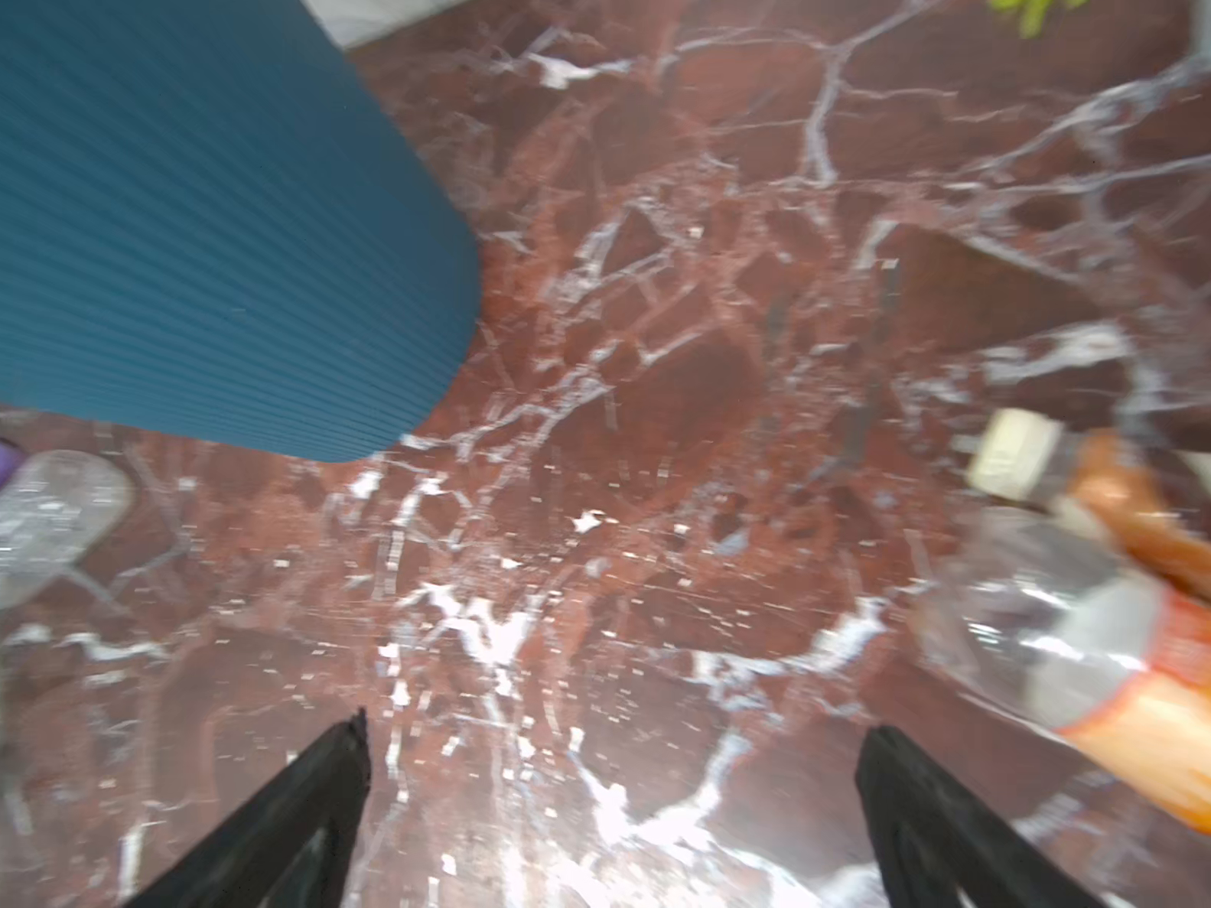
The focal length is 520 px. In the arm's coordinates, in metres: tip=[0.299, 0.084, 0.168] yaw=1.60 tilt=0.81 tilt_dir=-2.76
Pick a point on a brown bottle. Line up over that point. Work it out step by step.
Brown bottle: at (1199, 530)
Going straight down, the gripper lands at: (727, 667)
Gap right in the picture ~ 0.155 m
Gap up in the picture ~ 0.047 m
Picture right, in the arm's axes = (cos(yaw), sin(yaw)) = (cos(1.60), sin(1.60)) = (-0.029, 1.000)
Picture up, in the arm's axes = (-sin(yaw), cos(yaw)) = (-1.000, -0.029)
Move = gap right * picture right + gap up * picture up = 0.155 * (-0.029, 1.000) + 0.047 * (-1.000, -0.029) = (-0.051, 0.154) m
New position = tip + move = (0.299, 0.084) + (-0.051, 0.154) = (0.248, 0.238) m
Distance to move = sqrt((-0.051)**2 + 0.154**2) = 0.162 m
Lined up before moving (within 0.02 m)? 0.162 >= 0.02, so no
